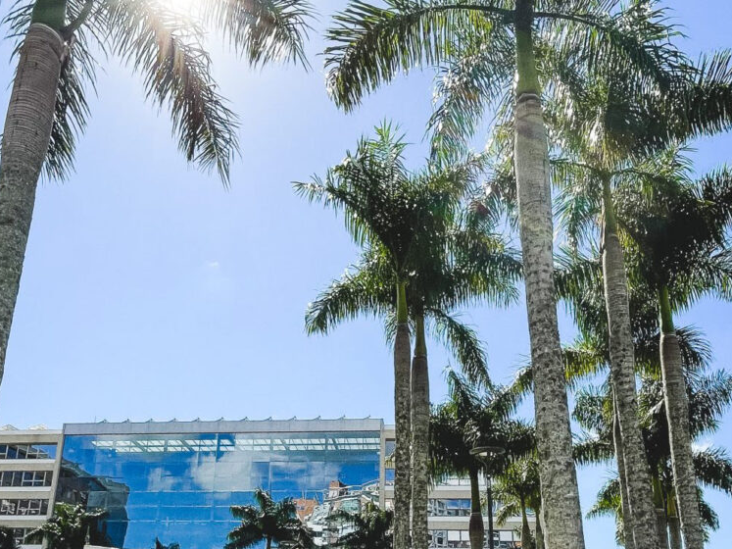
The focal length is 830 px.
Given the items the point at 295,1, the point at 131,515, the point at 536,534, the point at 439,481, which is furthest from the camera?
the point at 131,515

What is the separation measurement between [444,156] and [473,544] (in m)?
22.3

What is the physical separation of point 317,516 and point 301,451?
636 cm

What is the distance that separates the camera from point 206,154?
13.5 meters

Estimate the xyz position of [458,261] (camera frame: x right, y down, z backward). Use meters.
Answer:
(2.44, -0.35, -22.14)

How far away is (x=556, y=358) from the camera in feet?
34.1

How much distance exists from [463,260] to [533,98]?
10584 millimetres

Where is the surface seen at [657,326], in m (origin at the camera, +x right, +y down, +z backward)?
(8.59, 1.55, -24.74)

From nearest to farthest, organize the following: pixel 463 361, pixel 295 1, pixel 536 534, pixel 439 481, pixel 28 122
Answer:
1. pixel 28 122
2. pixel 295 1
3. pixel 463 361
4. pixel 439 481
5. pixel 536 534

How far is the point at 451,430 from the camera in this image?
33.7 meters

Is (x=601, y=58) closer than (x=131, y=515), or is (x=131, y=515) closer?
(x=601, y=58)

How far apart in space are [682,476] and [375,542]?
3171cm

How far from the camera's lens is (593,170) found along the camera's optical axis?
1888 cm

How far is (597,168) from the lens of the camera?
1861 cm

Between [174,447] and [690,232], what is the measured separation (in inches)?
2601

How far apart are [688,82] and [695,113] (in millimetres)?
1509

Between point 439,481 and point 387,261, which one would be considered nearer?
point 387,261

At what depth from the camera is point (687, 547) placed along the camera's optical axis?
17752 millimetres

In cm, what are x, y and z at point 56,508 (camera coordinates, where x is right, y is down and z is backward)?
(-2101, 1586, -5609)

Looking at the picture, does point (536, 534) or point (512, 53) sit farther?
point (536, 534)

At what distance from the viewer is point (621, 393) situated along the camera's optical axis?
53.7 ft

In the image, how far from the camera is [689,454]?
18.4 meters

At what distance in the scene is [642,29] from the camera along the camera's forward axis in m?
13.4
